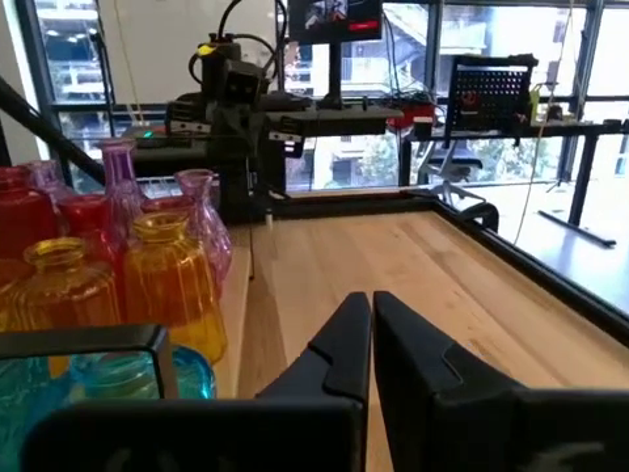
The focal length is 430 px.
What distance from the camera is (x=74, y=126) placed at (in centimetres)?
334.5

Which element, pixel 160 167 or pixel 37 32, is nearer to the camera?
pixel 160 167

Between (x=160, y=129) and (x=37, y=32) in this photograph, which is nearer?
(x=160, y=129)

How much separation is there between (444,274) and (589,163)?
115.59 inches

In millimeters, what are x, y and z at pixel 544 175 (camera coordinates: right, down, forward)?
(2087, -554, 3776)

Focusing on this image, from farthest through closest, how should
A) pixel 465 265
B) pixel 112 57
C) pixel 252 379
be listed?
pixel 112 57, pixel 465 265, pixel 252 379

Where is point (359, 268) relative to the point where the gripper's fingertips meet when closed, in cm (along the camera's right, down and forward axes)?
(4.7, 2.4, 46.3)

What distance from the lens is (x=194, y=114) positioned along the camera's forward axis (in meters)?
0.546

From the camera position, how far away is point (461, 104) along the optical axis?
2.291 metres

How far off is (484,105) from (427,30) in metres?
1.481

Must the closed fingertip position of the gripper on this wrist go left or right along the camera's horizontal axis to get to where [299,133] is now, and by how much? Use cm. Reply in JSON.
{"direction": "left", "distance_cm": 3.5}

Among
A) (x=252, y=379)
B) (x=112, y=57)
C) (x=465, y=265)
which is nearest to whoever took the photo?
(x=252, y=379)

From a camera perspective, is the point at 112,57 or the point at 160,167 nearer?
the point at 160,167

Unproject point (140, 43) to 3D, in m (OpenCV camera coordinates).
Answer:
(-1.212, -1.343, 3.001)

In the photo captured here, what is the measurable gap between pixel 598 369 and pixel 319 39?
1.263 metres

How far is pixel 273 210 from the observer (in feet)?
2.516

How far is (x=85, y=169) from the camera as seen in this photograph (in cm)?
69.5

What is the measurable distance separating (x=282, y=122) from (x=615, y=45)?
192.68 inches

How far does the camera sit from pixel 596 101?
4.258 metres

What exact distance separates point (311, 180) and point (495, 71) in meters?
1.546

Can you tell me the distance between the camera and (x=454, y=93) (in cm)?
226.6

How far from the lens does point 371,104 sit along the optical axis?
1287 millimetres

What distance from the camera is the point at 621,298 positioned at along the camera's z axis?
2.166 metres

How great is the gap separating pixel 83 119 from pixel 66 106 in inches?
5.75

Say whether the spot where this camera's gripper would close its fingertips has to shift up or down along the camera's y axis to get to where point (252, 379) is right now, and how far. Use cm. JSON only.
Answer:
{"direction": "down", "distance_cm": 10.4}

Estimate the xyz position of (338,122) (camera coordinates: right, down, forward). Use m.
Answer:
(0.067, -0.310, 1.164)

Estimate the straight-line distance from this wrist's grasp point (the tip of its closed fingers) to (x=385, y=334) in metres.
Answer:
0.026
